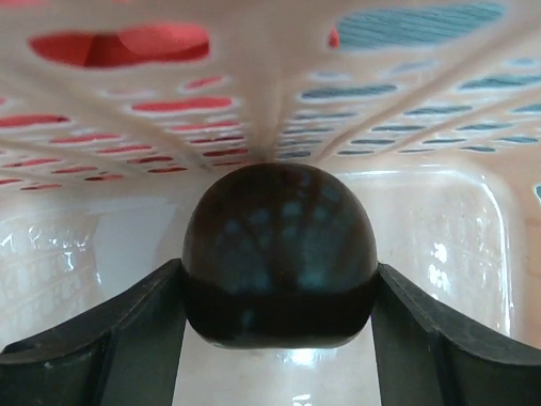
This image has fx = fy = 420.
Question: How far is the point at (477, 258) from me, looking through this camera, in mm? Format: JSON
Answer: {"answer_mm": 176}

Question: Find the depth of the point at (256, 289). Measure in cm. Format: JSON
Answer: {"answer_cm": 12}

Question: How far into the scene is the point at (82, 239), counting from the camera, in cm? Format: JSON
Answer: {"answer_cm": 17}

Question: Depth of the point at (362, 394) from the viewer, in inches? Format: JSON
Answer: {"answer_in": 7}

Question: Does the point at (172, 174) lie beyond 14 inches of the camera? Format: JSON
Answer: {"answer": false}

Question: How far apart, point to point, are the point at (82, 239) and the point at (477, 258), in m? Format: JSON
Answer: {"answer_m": 0.17}

